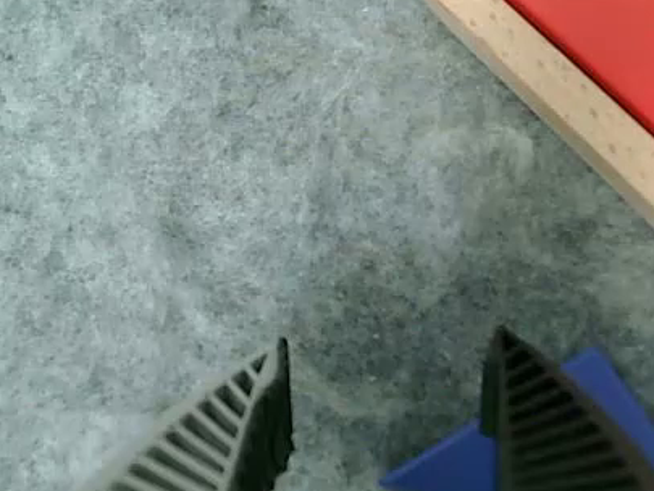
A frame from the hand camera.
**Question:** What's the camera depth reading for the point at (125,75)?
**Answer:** 16.9cm

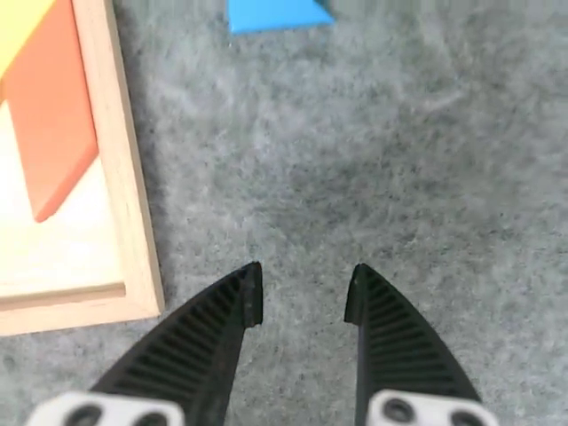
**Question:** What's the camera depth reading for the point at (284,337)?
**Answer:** 16.0cm

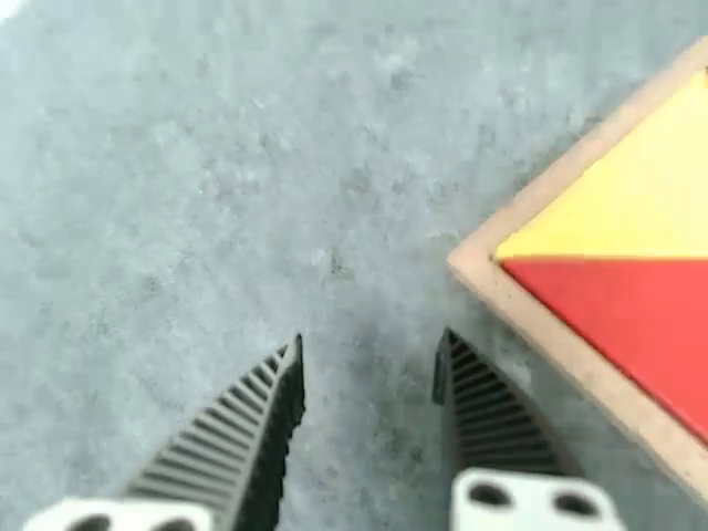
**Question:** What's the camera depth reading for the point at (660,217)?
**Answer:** 14.4cm

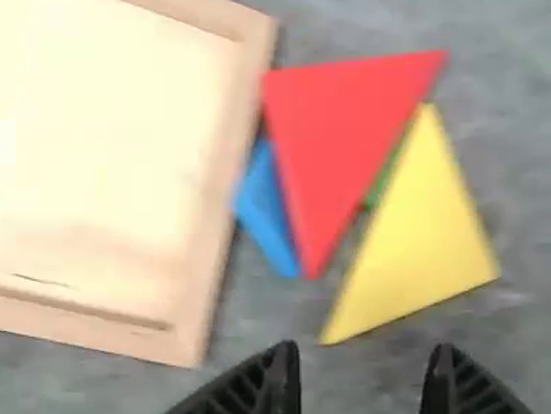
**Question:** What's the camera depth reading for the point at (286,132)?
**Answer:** 21.5cm

